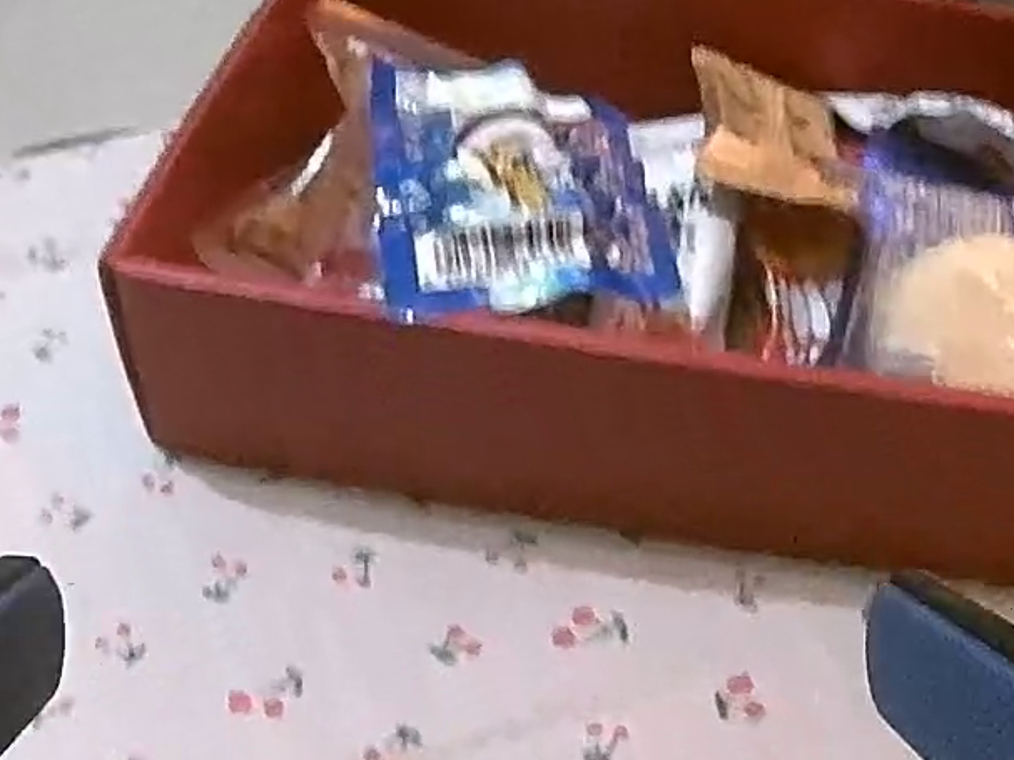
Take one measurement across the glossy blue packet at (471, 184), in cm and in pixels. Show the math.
Real size ≈ 6.6 cm
Edge pixels: (375, 190), (642, 175)
Size in pixels = √((642 − 375)² + (190 − 175)²) = 267 px
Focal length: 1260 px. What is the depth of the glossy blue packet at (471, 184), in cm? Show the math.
Depth = focal length × real size ÷ size in pixels = 1260 × 6.6 ÷ 267 = 31.1 cm
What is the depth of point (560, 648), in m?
0.29
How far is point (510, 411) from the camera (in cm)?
29.3
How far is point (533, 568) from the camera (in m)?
0.31
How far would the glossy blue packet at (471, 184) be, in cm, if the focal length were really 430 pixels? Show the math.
Depth = focal length × real size ÷ size in pixels = 430 × 6.6 ÷ 267 = 10.6 cm
